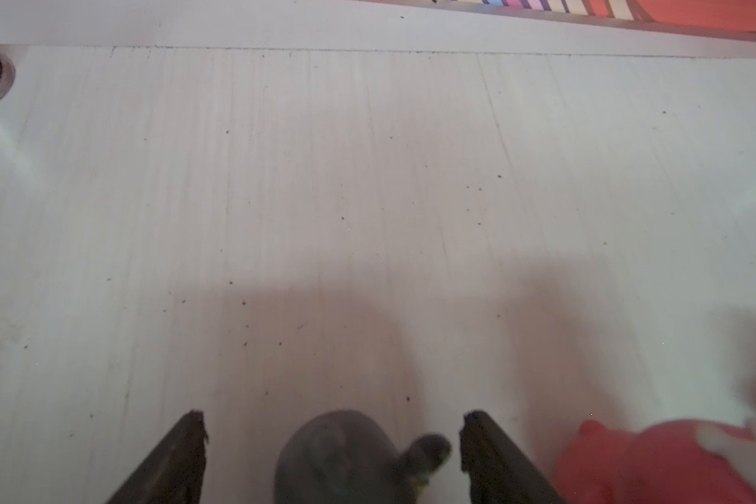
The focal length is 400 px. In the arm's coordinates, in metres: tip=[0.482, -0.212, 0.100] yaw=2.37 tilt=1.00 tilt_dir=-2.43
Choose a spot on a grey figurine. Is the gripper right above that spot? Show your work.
Grey figurine: pixel (340, 483)
Where the gripper would land: (324, 438)
Gap right in the picture ≈ -0.002 m
Gap up in the picture ≈ -0.008 m
Picture right, in the arm's axes = (cos(yaw), sin(yaw)) = (cos(2.37), sin(2.37)) = (-0.717, 0.697)
Picture up, in the arm's axes = (-sin(yaw), cos(yaw)) = (-0.697, -0.717)
Move = gap right · picture right + gap up · picture up = -0.002 · (-0.717, 0.697) + (-0.008) · (-0.697, -0.717) = (0.007, 0.004) m
New position = tip + move = (0.482, -0.212) + (0.007, 0.004) = (0.489, -0.208) m
Length of the move = √(0.007² + 0.004²) = 0.008 m
Lined up (within 0.02 m)? 0.008 < 0.02, so yes
